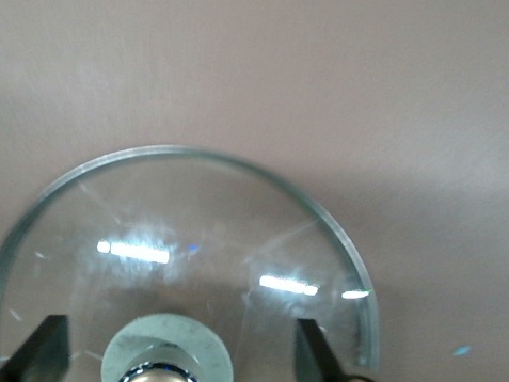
The lid @ (185, 245) within 2 inches of the fingers' ends? Return a boolean.
Answer:
false
